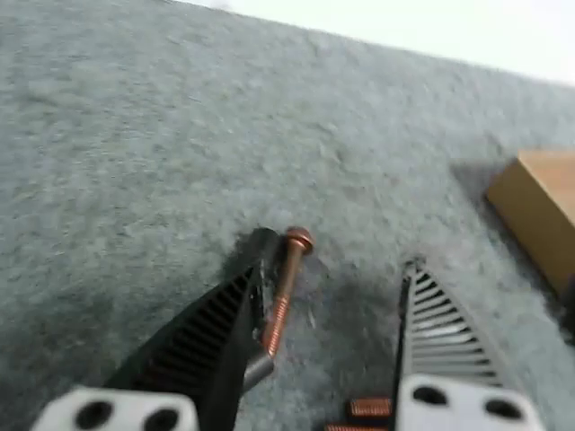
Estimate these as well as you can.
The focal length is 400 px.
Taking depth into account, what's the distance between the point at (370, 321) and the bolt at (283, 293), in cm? 5.0 cm.
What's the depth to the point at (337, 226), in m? 0.250 m.
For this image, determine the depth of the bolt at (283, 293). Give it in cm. 20.2 cm.
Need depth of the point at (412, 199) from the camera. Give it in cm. 28.5 cm.
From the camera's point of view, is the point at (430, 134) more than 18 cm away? Yes.
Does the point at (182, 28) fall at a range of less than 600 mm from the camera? Yes.
